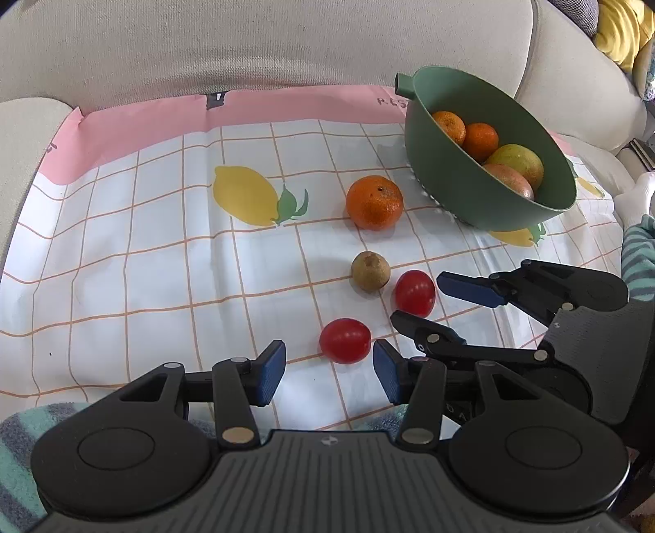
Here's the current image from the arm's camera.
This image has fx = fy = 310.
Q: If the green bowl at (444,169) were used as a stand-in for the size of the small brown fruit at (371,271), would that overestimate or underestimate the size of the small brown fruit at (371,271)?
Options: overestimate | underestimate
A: overestimate
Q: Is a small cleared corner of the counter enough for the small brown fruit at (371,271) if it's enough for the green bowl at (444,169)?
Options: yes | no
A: yes
